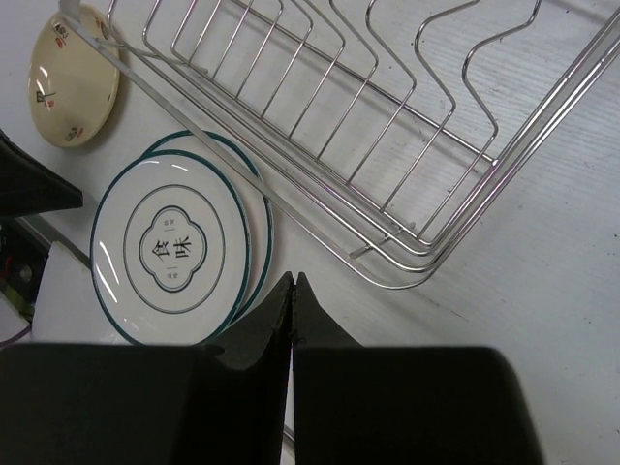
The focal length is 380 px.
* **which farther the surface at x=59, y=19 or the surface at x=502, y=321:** The surface at x=59, y=19
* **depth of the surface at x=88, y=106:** 41 centimeters
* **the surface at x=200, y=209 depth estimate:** 34 centimeters
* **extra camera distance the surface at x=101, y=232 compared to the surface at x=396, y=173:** 10 centimeters
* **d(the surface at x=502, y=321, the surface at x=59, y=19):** 53 centimeters
